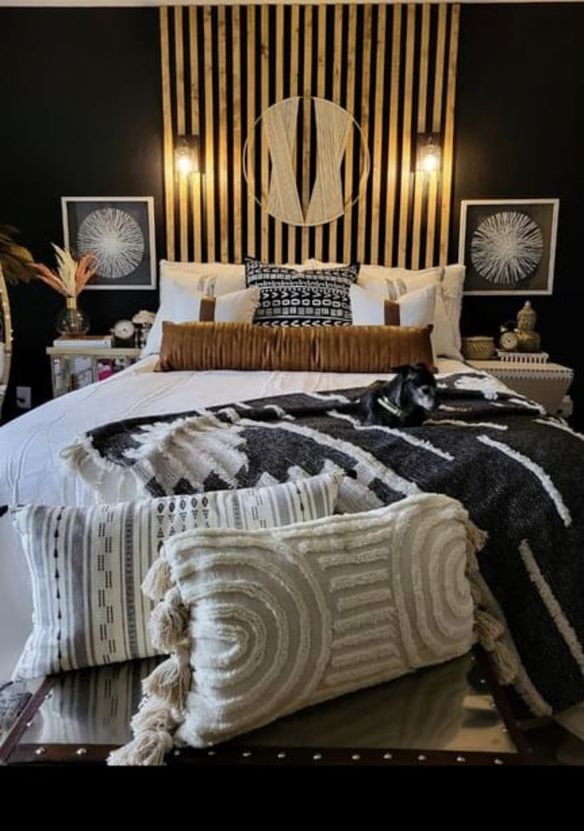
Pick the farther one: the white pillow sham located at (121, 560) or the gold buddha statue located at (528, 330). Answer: gold buddha statue
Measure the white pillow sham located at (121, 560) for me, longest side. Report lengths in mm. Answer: 840
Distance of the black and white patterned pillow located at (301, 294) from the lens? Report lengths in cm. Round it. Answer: 366
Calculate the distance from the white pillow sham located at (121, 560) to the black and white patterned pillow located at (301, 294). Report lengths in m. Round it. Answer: 1.88
